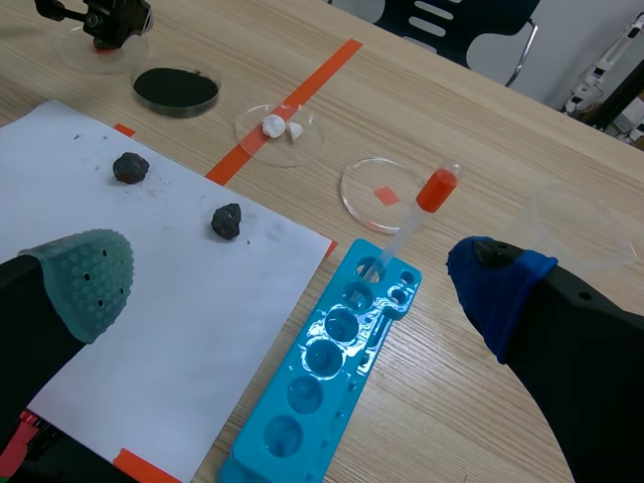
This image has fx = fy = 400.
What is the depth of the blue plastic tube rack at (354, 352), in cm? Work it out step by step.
Real span ~ 4.6 cm
Edge pixels: (284, 357), (357, 398)
Span in the image = sqrt((357 - 284)**2 + (398 - 357)**2) = 84 px
Depth = focal length * real span / span in the image = 400 * 4.6 / 84 = 21.9 cm
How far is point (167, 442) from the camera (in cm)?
23.7
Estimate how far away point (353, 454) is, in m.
0.255
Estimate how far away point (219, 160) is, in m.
0.368
